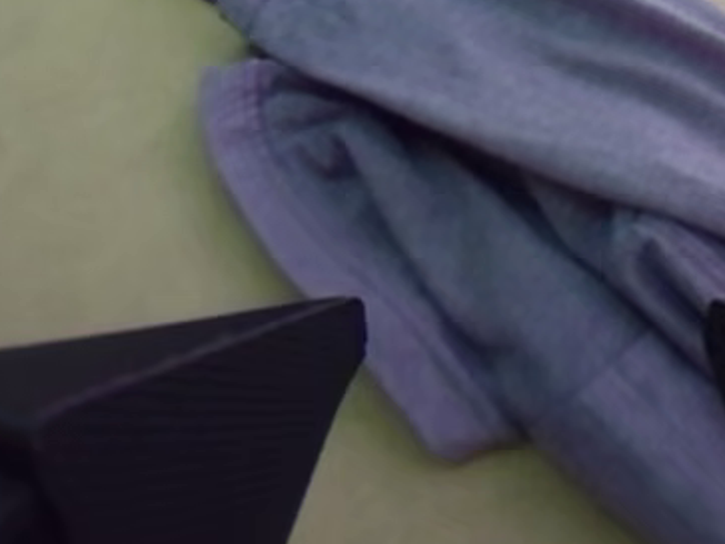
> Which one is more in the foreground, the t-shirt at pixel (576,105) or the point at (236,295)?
the t-shirt at pixel (576,105)
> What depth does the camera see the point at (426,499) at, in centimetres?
17.3 centimetres
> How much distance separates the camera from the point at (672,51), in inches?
7.0 inches
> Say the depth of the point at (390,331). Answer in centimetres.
18.6 centimetres
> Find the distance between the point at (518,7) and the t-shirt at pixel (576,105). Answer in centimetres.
4.6 centimetres
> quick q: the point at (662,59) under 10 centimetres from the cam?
nope
